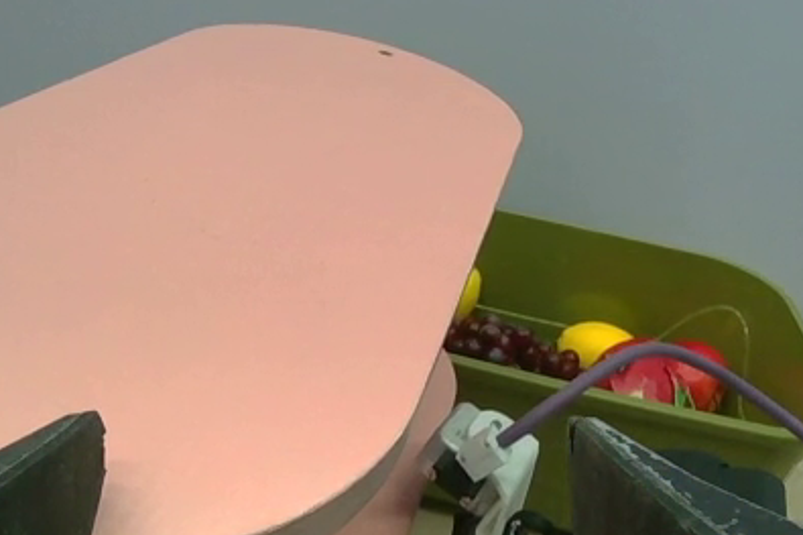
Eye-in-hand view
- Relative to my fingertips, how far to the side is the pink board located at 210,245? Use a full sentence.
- For the fingers to line up with the pink board located at 210,245, the hand should shift 1.6 inches left.
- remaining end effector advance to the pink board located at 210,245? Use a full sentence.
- The approach-axis offset between the TCP and the pink board located at 210,245 is 3.6 inches.
